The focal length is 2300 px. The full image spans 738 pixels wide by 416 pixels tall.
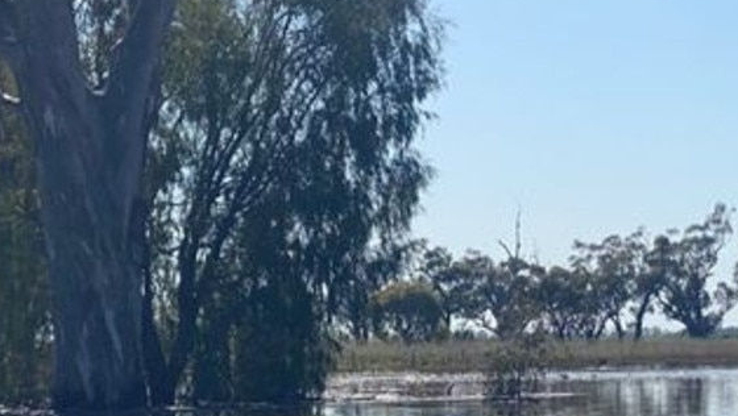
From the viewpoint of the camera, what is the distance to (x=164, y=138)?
185ft

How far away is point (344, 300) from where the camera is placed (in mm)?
56939

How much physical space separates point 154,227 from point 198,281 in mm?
1714

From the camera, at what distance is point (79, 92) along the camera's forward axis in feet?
162

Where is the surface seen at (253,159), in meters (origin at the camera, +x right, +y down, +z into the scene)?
(-2.83, -1.18, 56.63)

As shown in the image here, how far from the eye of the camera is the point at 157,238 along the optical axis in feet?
186

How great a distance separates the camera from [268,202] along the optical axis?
5586cm

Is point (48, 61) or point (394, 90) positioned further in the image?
point (394, 90)

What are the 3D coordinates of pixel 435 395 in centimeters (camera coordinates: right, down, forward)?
(174, 492, 6006)

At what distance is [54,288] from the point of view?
166 ft

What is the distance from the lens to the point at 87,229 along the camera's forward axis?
49.9 meters

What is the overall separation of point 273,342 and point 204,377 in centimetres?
190

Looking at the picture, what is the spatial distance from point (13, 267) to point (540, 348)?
43.3 feet

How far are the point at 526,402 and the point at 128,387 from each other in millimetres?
9713

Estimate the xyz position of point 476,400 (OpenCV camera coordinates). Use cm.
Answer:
(259, 467, 5532)

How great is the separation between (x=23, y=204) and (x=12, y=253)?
4.14ft

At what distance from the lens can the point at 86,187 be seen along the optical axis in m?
49.7

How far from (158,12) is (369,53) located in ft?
25.3

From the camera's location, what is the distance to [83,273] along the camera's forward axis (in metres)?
50.1
